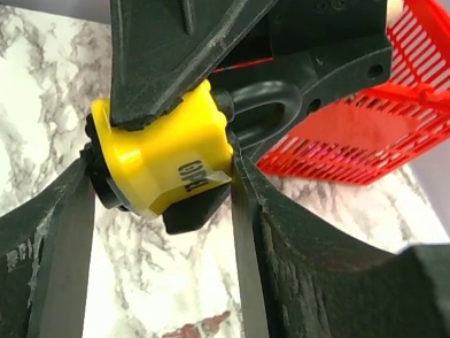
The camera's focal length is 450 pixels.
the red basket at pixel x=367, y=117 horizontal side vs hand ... Right
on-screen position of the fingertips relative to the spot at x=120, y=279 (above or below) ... Above
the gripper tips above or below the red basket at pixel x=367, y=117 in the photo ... Below
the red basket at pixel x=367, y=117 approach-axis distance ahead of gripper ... 10.1in
